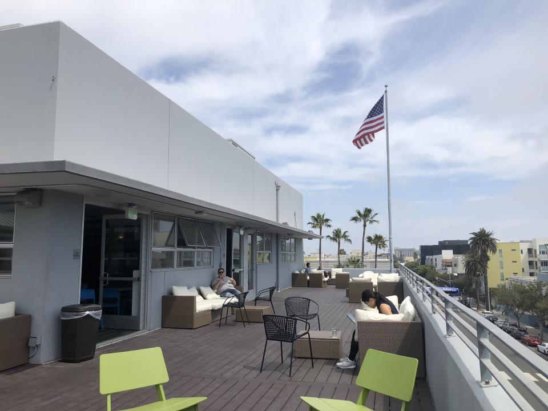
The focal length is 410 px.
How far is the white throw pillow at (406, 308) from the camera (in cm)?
545.3
